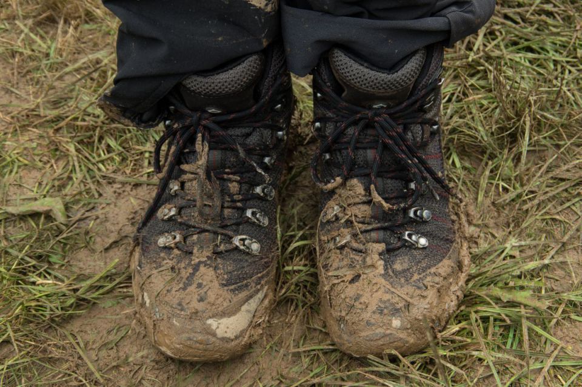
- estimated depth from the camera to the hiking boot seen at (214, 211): 61.4cm
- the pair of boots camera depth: 62.0cm
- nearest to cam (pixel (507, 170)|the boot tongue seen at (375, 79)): the boot tongue seen at (375, 79)
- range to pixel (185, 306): 58.9cm
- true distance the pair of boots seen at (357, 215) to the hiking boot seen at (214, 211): 11.3cm
